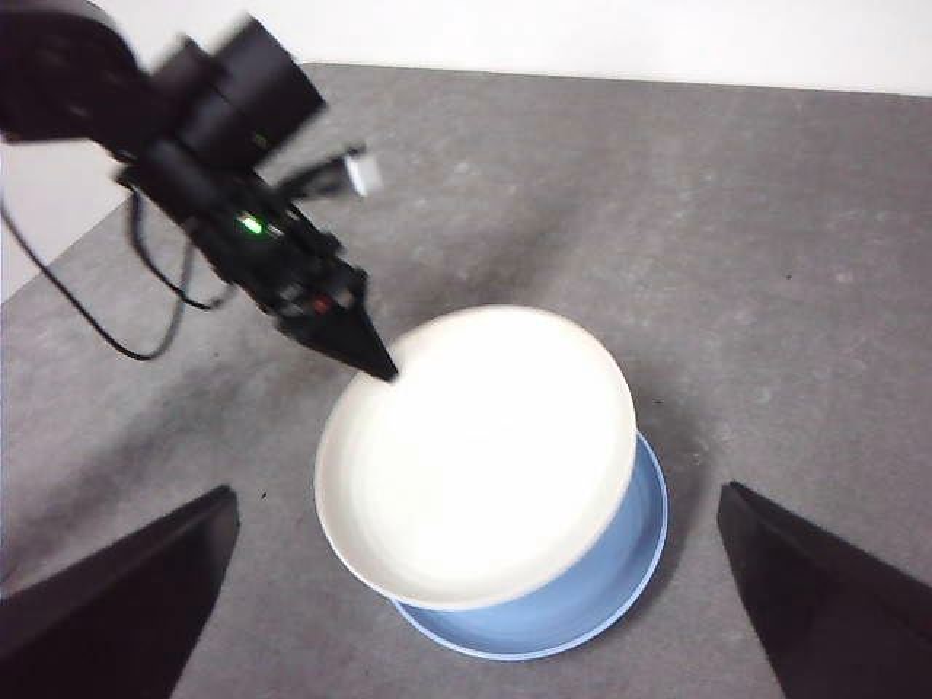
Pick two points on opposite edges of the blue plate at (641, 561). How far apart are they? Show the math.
Real size ≈ 16.0 cm
Edges: (450, 647), (669, 504)
Size in pixels = √((669 - 450)² + (647 - 504)²) = 262 px
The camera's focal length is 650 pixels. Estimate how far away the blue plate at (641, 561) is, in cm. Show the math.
Distance = focal length × real size / size in pixels = 650 × 16.0 / 262 = 39.7 cm
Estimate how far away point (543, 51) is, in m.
0.836
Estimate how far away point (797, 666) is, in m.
0.098
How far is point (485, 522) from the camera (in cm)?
37.0
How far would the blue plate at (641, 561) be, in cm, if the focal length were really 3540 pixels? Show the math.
Distance = focal length × real size / size in pixels = 3540 × 16.0 / 262 = 216.2 cm
